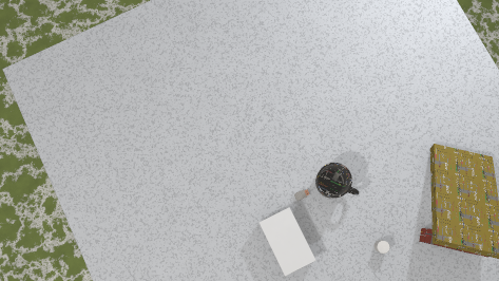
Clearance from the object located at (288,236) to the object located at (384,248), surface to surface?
about 0.150 meters
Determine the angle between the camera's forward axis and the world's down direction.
about 13 degrees
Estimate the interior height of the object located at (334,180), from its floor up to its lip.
about 0.073 meters
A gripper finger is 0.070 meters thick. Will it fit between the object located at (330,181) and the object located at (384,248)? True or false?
true
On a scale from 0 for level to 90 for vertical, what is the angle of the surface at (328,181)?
about 0 degrees
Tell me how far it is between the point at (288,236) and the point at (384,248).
about 0.231 meters
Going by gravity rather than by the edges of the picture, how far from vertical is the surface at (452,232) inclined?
about 65 degrees
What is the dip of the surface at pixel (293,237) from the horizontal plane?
about 0 degrees
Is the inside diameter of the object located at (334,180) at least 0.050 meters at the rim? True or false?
true
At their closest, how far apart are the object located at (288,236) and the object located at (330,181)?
about 0.079 meters
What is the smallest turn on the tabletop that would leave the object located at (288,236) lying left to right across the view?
about 64 degrees
